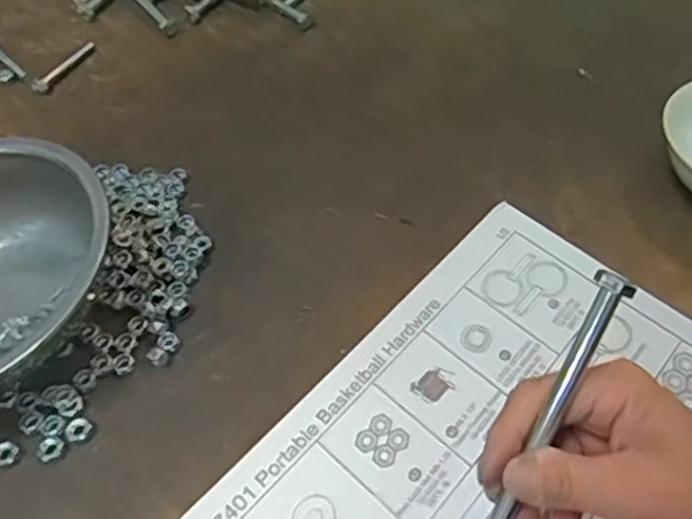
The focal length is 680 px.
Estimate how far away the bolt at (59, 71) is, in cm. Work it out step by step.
Endpoints: (33, 91), (95, 48)
Physical size ≈ 6.6 cm
Size in the image = sqrt((95 - 33)^2 + (91 - 48)^2) = 75 px
Depth = focal length * physical size / size in the image = 680 * 6.6 / 75 = 59.8 cm
